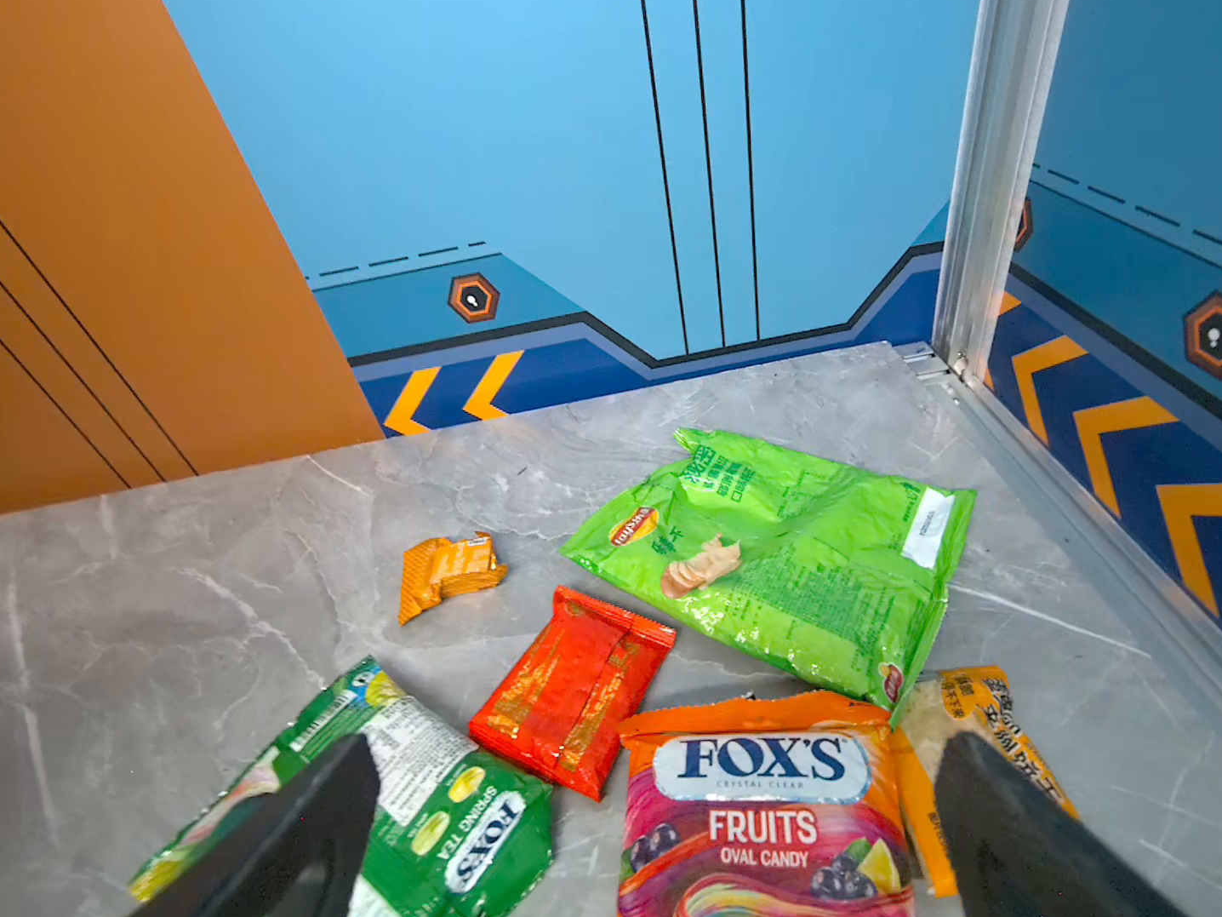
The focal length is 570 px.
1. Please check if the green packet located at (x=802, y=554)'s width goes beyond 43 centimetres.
no
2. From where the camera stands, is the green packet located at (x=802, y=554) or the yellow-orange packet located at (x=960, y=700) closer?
yellow-orange packet
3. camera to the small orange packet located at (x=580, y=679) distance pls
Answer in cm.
33
